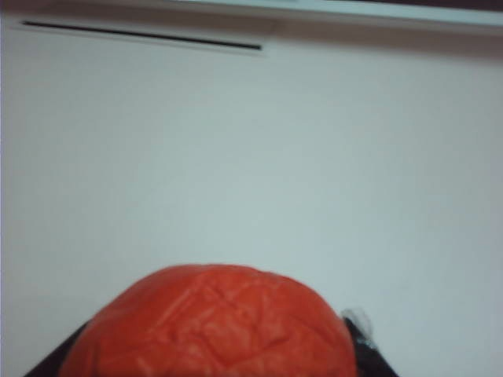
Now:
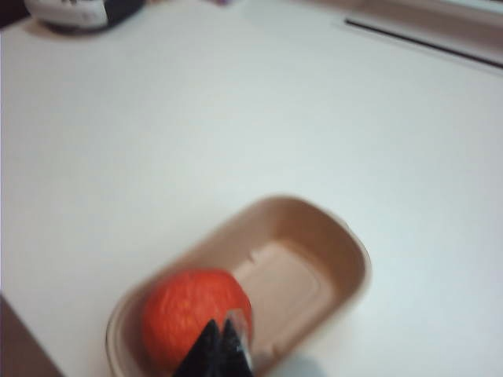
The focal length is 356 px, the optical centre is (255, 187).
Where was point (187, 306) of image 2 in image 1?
out of view
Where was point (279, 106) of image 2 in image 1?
out of view
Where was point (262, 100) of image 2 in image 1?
out of view
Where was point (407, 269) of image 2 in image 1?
out of view
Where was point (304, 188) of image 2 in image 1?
out of view
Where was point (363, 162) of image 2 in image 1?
out of view
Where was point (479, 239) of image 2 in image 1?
[89, 179]
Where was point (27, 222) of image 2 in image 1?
out of view
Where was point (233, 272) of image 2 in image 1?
out of view
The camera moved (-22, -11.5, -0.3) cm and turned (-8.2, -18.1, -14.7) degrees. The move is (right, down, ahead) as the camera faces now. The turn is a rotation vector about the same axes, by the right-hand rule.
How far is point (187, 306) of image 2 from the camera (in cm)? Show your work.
In image 1: out of view, so can't triangulate
Depth ~ 22.3 cm
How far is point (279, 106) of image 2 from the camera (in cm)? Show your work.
In image 1: out of view, so can't triangulate
Depth ~ 44.9 cm
